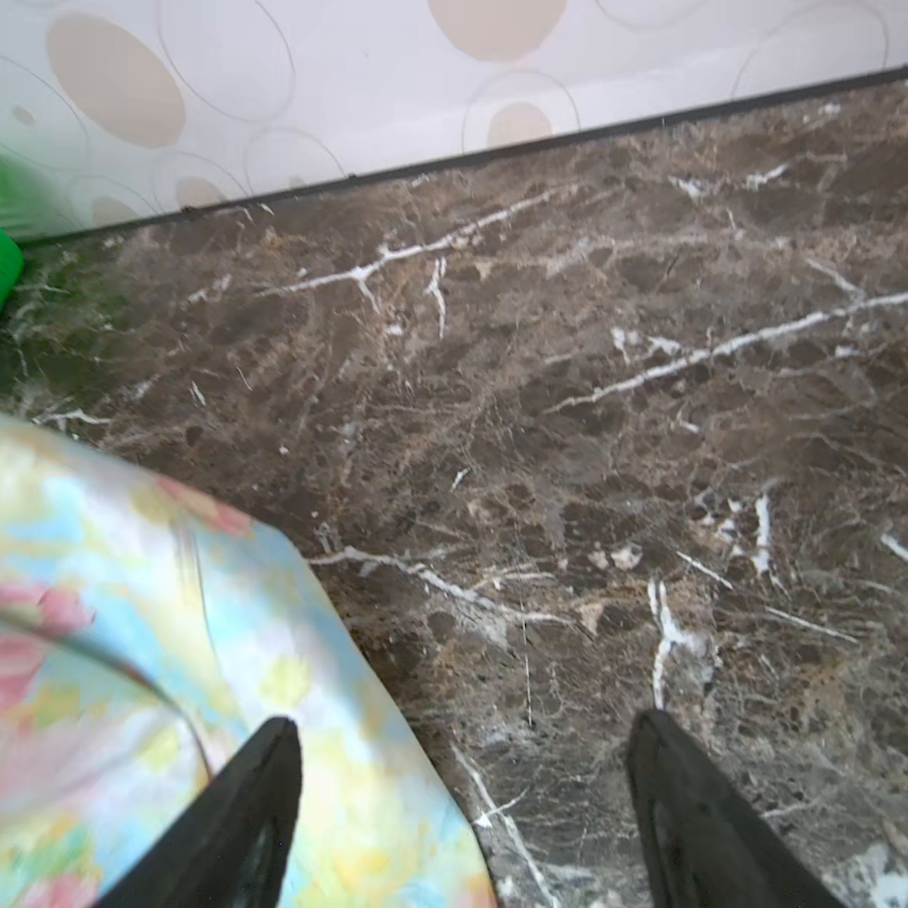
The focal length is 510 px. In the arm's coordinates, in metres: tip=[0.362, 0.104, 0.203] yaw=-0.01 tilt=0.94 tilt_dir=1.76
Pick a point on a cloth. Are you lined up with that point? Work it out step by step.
Cloth: pixel (157, 629)
Going straight down, the gripper lands at: (562, 722)
Error right in the picture ≈ -0.172 m
Error up in the picture ≈ 0.038 m
Picture right, in the arm's axes = (cos(yaw), sin(yaw)) = (cos(-0.01), sin(-0.01)) = (1.000, -0.010)
Picture up, in the arm's axes = (-sin(yaw), cos(yaw)) = (0.010, 1.000)
Move = error right × picture right + error up × picture up = -0.172 × (1.000, -0.010) + 0.038 × (0.010, 1.000) = (-0.172, 0.040) m
Target = tip + move = (0.362, 0.104) + (-0.172, 0.040) = (0.190, 0.144) m
Length of the move = √((-0.172)² + 0.040²) = 0.177 m
Lined up (within 0.02 m)? 0.177 ≥ 0.02, so no
